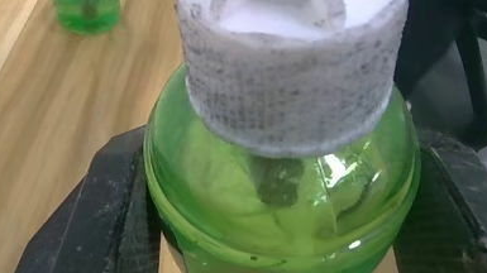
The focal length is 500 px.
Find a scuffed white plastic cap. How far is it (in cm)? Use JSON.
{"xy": [324, 41], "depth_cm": 5.2}
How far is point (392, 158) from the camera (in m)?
0.07
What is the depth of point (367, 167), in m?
0.07
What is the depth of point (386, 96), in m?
0.06
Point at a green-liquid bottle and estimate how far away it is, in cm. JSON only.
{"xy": [232, 220], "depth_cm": 6.7}
